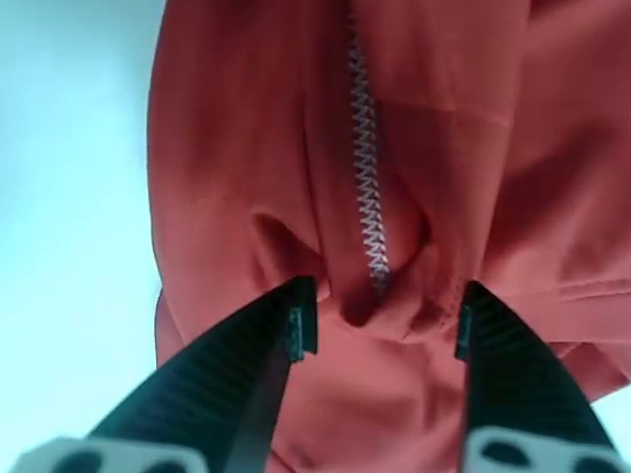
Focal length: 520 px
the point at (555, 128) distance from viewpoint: 0.140 metres
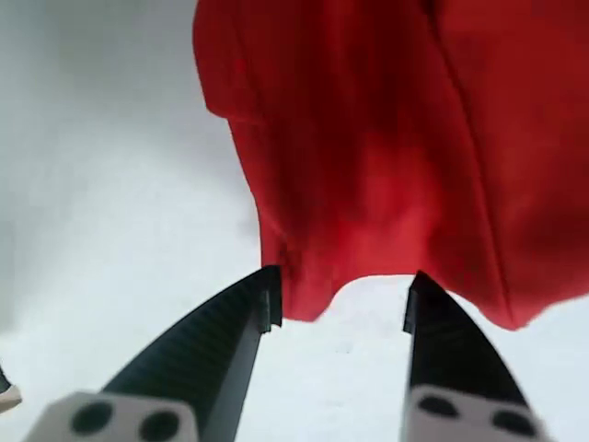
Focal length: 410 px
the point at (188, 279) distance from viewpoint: 0.165 metres
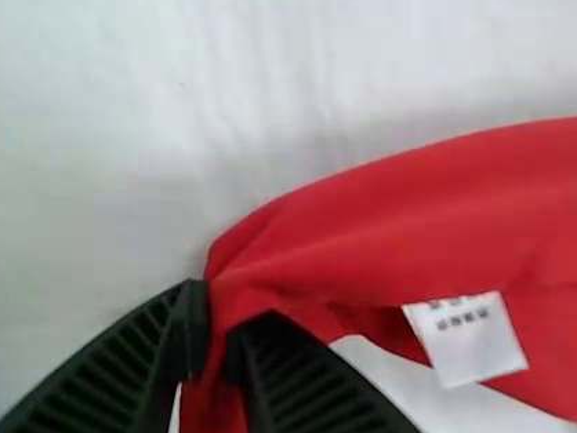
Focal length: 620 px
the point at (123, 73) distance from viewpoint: 0.132 metres
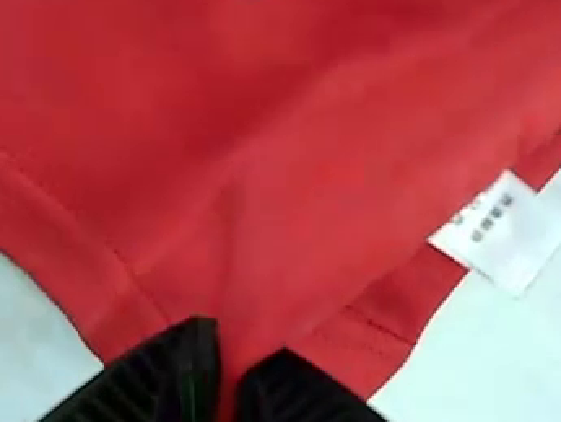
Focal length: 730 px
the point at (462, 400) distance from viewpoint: 0.191 metres
